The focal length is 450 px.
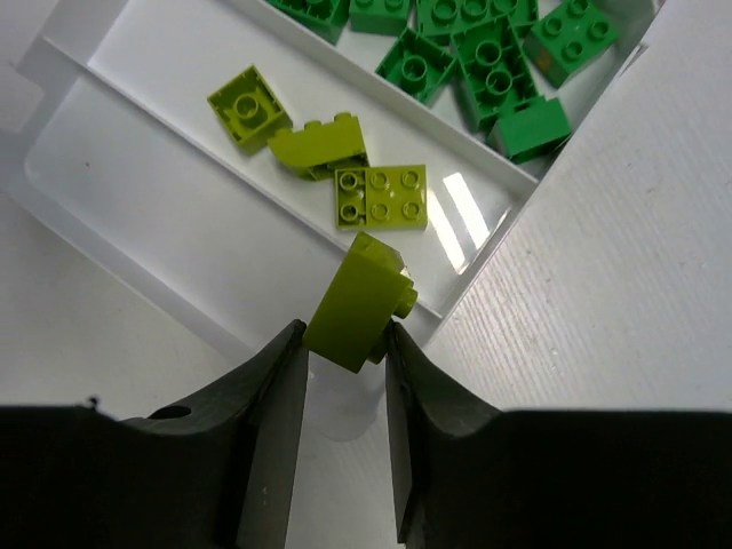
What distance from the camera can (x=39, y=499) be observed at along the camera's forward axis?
0.030m

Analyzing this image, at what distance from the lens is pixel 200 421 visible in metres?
0.069

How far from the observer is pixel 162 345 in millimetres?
265

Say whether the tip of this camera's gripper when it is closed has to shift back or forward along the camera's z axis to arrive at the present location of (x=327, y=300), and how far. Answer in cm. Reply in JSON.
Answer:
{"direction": "back", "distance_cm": 2.5}

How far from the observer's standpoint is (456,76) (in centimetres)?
23.9

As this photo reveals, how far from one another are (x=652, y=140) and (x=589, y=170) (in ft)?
0.124

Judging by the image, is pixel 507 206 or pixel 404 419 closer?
pixel 404 419

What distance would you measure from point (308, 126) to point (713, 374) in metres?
0.252

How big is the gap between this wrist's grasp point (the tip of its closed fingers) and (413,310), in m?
0.105

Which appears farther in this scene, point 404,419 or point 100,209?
point 100,209

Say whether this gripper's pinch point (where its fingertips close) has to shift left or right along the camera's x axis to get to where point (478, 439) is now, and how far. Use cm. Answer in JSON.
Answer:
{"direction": "right", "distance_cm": 1.6}

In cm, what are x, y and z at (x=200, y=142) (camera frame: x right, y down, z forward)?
(-9.7, -8.2, 26.2)

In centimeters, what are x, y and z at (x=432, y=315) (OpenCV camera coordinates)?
(3.6, 1.8, 24.6)

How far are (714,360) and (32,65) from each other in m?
0.406

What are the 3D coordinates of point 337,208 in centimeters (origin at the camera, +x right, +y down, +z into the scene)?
(-1.5, -3.8, 23.5)

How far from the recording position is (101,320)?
0.881ft

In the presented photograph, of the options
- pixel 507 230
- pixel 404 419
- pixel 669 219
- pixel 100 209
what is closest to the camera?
pixel 404 419

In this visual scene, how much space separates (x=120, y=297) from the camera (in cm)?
26.8

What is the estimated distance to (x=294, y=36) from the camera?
0.243 metres

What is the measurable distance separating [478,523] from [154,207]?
271 millimetres

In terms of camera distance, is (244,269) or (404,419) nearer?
(404,419)

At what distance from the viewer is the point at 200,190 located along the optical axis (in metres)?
0.262

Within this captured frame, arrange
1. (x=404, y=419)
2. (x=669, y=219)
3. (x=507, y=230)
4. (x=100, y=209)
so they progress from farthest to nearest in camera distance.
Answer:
(x=100, y=209)
(x=669, y=219)
(x=507, y=230)
(x=404, y=419)

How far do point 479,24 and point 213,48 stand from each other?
15.3cm

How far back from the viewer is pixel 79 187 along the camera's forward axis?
0.269m

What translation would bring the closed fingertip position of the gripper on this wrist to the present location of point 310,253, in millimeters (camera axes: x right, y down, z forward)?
(-25, -32, 106)
